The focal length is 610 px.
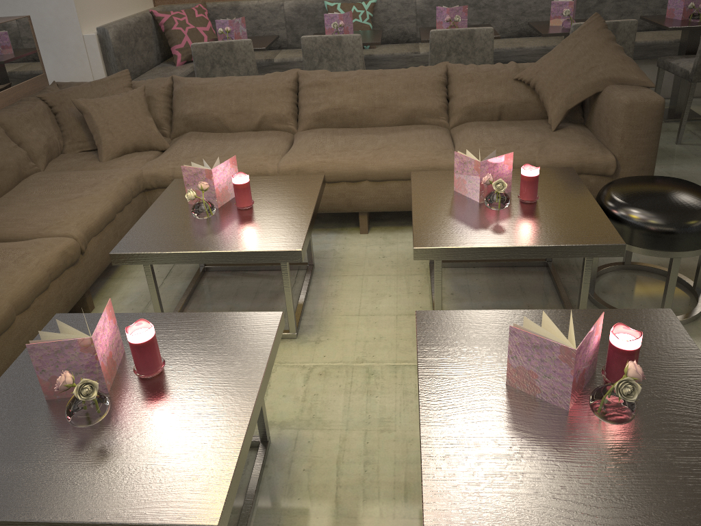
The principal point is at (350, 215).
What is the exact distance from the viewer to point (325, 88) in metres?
3.13

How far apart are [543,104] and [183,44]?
290 centimetres

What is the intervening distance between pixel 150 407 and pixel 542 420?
849mm

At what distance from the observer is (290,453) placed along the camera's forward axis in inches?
68.4

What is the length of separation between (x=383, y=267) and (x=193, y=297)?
0.81 metres

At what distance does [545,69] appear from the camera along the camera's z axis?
2.90 metres

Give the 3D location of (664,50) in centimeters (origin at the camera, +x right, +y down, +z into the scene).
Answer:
(228, -120, 440)

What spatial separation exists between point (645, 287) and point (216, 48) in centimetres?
272

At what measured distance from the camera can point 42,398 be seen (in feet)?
4.60

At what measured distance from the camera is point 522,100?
119 inches

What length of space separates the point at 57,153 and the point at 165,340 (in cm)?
185

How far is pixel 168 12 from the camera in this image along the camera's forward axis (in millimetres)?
4656

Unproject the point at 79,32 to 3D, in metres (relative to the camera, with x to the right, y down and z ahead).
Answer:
(-1.77, -1.19, 3.95)

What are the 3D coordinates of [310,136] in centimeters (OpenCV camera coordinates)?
(-20, -40, 306)

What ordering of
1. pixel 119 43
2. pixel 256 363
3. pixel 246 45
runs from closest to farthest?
pixel 256 363 < pixel 246 45 < pixel 119 43

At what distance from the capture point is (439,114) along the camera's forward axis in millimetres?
3092

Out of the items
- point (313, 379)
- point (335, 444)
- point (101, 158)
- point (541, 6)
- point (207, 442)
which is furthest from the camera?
point (541, 6)

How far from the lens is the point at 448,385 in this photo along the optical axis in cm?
135

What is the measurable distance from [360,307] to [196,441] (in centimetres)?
118

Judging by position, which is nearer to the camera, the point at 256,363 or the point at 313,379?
the point at 256,363

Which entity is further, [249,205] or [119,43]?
[119,43]

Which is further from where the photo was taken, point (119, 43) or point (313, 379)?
point (119, 43)

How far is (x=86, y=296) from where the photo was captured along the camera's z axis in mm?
2431
